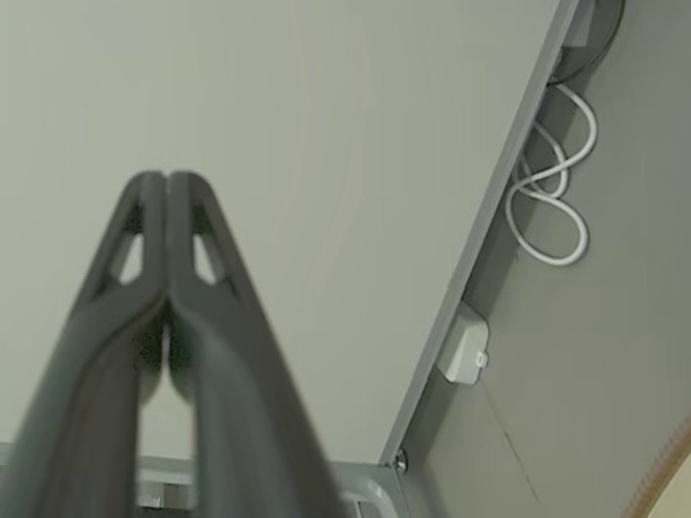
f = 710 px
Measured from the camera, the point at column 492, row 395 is 1010 mm away.
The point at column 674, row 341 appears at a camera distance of 733 mm.
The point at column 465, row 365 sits 1042 mm from the camera.
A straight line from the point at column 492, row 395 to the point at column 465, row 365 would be 53 mm long.
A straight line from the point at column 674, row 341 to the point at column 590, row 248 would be 147 mm long.
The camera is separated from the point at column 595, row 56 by 844 mm.
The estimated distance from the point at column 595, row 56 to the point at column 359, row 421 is 576 mm.
